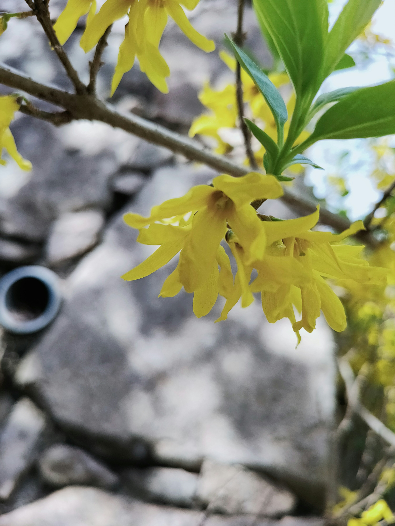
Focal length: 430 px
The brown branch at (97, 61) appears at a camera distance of 5.3 inches.
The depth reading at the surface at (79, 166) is 26.1 inches.
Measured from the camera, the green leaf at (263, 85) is 4.7 inches away.
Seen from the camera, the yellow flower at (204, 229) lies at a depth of 4.1 inches.
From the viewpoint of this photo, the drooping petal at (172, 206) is 3.9 inches away.
